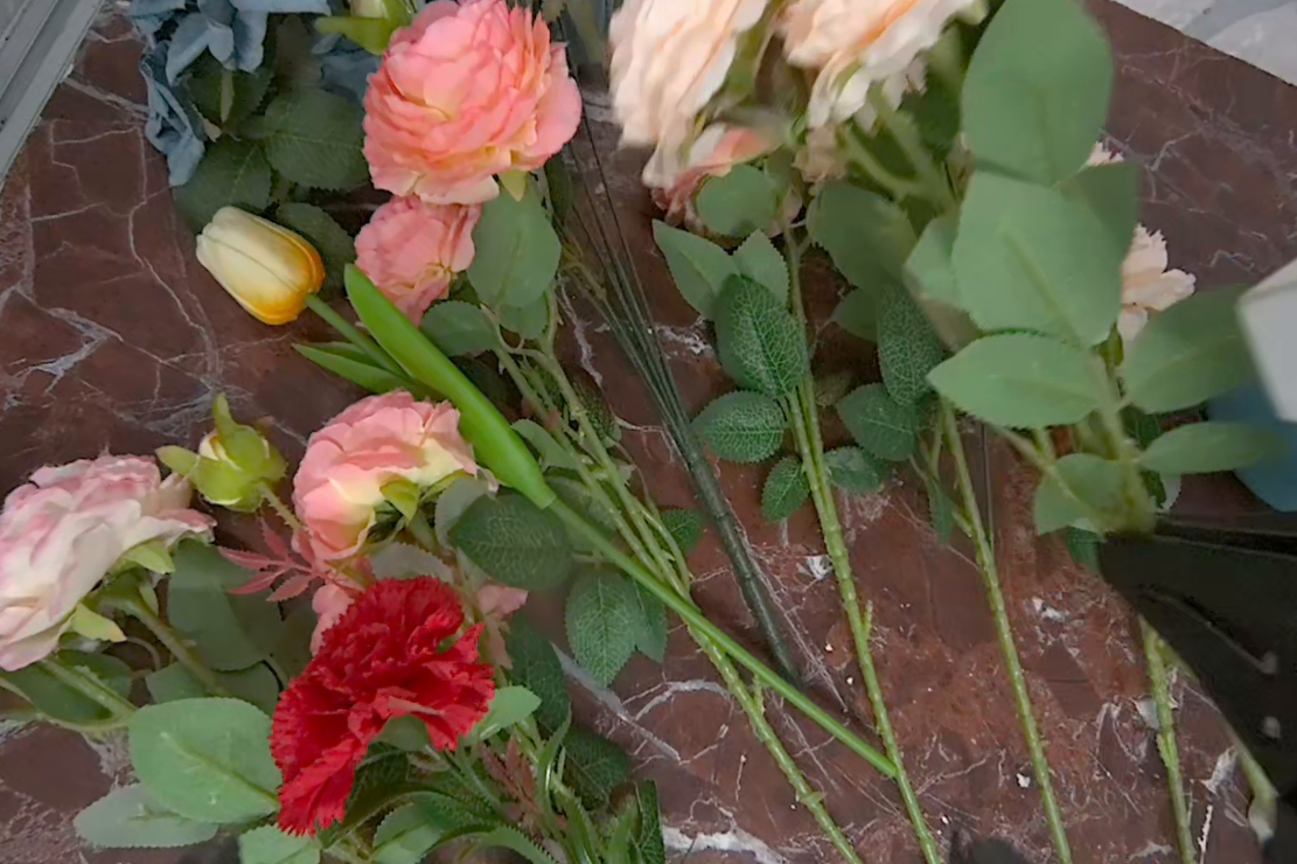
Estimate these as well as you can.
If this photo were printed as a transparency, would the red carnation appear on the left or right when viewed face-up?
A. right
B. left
B
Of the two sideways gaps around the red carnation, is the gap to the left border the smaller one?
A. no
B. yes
B
